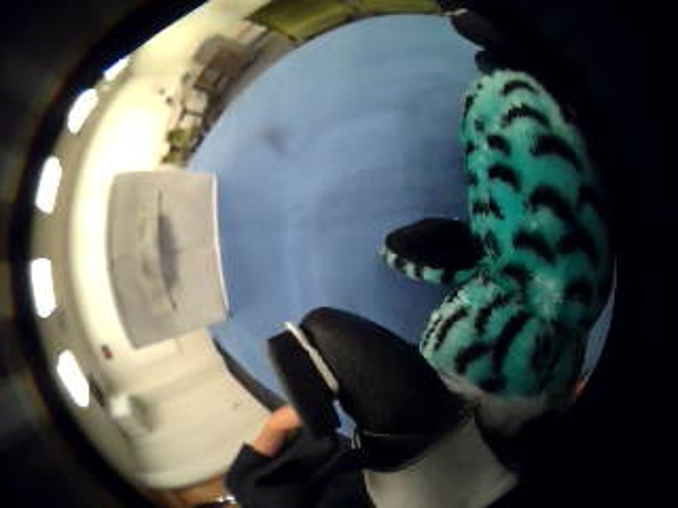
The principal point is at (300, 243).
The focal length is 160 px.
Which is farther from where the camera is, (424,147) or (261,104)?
(261,104)

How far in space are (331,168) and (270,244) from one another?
0.282 feet

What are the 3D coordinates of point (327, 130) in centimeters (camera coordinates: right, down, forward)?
(1.8, -7.9, 9.9)

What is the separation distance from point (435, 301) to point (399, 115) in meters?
0.10

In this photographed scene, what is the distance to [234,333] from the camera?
231 mm

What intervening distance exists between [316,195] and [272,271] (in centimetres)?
8.2

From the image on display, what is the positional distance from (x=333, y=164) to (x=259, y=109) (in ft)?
0.43

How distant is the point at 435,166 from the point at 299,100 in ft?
0.39

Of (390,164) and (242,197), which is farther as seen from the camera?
(242,197)

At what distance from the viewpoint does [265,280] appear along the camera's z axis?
16.1cm

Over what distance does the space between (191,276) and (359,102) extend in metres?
0.25

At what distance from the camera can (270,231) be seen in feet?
0.49

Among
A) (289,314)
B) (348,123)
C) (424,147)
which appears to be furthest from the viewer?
(289,314)

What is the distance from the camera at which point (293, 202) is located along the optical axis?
12.6cm

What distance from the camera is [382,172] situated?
3.18 inches

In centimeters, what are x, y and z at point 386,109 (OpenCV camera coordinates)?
(4.9, -7.9, 7.1)

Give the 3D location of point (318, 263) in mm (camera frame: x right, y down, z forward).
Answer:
(12, 14, 116)

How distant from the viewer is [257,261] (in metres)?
0.17

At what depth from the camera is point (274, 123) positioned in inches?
5.28

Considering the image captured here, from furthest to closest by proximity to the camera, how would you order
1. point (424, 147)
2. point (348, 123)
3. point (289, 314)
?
point (289, 314)
point (348, 123)
point (424, 147)

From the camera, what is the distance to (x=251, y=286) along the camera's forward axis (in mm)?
182

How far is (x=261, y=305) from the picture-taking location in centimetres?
17.1

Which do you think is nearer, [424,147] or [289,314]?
[424,147]
